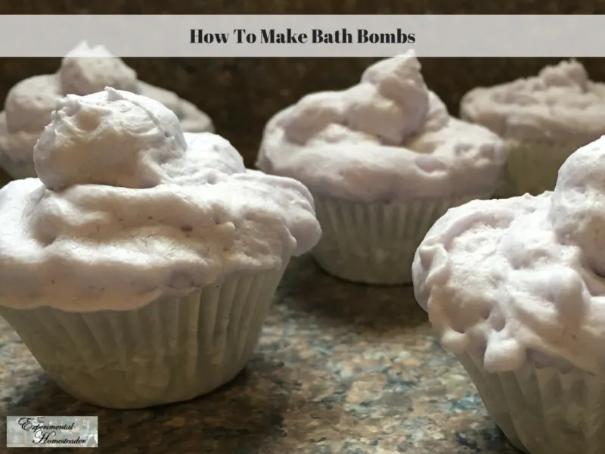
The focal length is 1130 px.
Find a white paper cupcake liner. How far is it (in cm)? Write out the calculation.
Location: (375, 235)
Endpoints: (311, 252), (490, 196)
Apparent span = sqrt((490 - 311)^2 + (252 - 196)^2) = 188 px
True span ≈ 6.0 cm
Distance = focal length * true span / apparent span = 1130 * 6.0 / 188 = 36.1 cm
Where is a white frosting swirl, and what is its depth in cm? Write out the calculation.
Location: (382, 140)
Endpoints: (264, 133), (502, 149)
Apparent span = sqrt((502 - 264)^2 + (149 - 133)^2) = 239 px
True span ≈ 7.7 cm
Distance = focal length * true span / apparent span = 1130 * 7.7 / 239 = 36.4 cm
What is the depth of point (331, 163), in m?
0.352
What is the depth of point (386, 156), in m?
0.352
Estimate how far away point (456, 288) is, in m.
0.278
